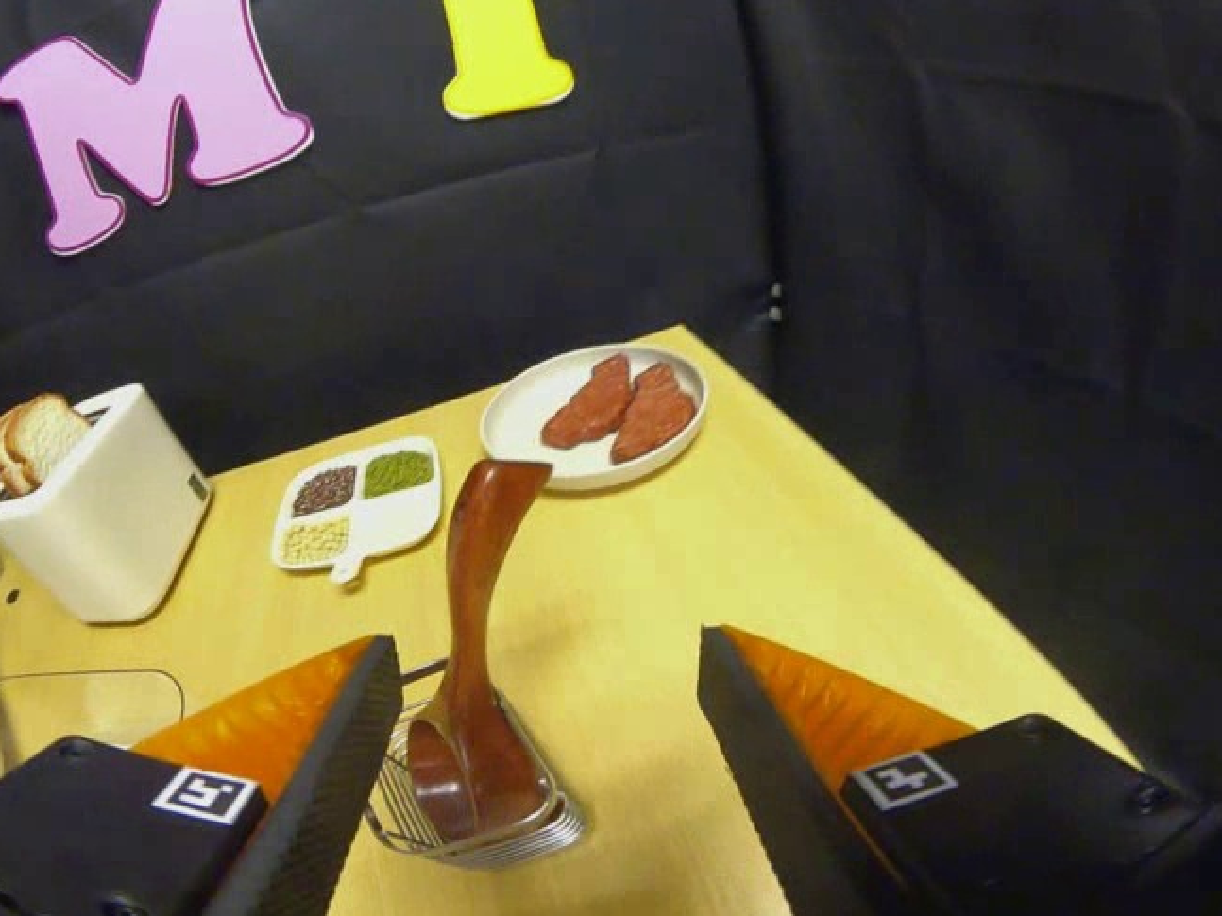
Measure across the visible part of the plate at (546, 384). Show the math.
Physical span ≈ 19.6 cm
Edges: (482, 441), (708, 395)
Span in the image = √((708 - 482)² + (441 - 395)²) = 231 px
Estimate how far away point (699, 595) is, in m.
0.326
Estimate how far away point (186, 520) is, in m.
0.504
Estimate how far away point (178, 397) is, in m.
0.674
